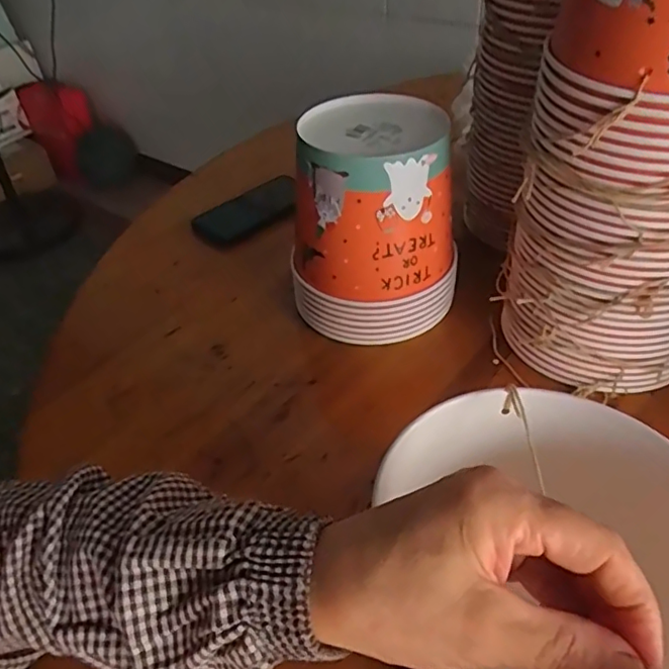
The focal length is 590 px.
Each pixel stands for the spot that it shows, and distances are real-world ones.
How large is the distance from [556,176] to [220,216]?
1.478 feet

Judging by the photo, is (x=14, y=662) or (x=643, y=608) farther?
(x=14, y=662)

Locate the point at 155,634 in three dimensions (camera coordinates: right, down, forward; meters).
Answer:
(-0.067, 0.112, 0.220)

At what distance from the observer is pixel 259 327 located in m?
0.60

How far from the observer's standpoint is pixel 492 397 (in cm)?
33.5

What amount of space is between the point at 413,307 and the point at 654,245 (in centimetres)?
21.1

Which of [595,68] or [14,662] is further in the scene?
[595,68]

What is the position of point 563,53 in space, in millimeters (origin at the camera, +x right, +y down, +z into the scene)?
(149, -183, 383)

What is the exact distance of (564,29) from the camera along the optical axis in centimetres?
37.9

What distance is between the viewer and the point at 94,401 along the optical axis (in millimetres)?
532

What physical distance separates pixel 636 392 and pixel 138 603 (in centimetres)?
42.8

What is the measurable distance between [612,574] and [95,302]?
587mm

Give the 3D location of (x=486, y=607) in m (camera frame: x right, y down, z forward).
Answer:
(0.049, 0.088, 0.190)

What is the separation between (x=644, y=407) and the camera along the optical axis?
482mm

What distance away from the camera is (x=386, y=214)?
1.570ft

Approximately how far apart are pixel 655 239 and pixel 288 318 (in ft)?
1.14

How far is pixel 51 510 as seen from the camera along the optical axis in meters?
0.25

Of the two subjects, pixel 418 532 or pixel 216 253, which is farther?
pixel 216 253

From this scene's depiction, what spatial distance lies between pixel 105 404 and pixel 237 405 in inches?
4.80

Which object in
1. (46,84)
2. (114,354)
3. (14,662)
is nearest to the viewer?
(14,662)

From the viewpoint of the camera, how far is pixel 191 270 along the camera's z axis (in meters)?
0.69

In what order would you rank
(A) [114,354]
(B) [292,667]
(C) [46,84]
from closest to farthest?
1. (B) [292,667]
2. (A) [114,354]
3. (C) [46,84]

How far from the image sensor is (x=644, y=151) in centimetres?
36.2
